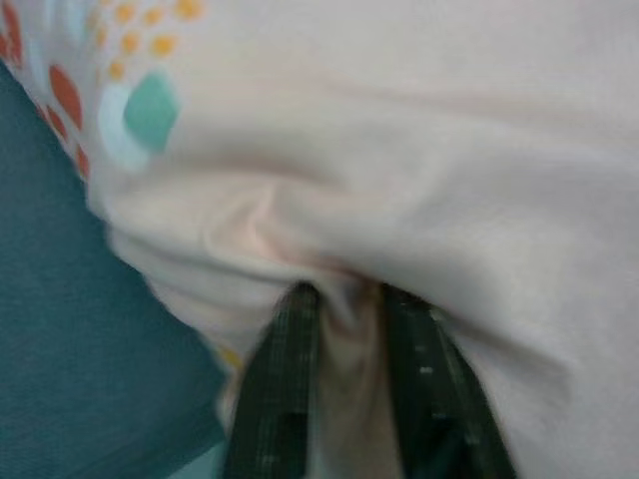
Could you work out the distance between the spot at <330, 363> and the spot at <587, 285>?
a: 6 cm b: 12 cm
Answer: a
i need the depth for the spot at <587, 285>
a: 31 cm b: 13 cm c: 20 cm d: 8 cm
Answer: d
Could you tell me how far apart the spot at <438, 133> and the spot at <611, 127> really are?
a: 7 cm b: 4 cm
Answer: b
For this image, determine the depth of the spot at <330, 363>.
a: 9 cm b: 6 cm
Answer: a
Camera-wise, the spot at <129, 222> or the spot at <438, 133>, which is closer?
a: the spot at <129, 222> b: the spot at <438, 133>
Answer: b
How much distance separates the camera from the spot at <400, 348>?
a: 8 cm b: 31 cm c: 16 cm
Answer: a
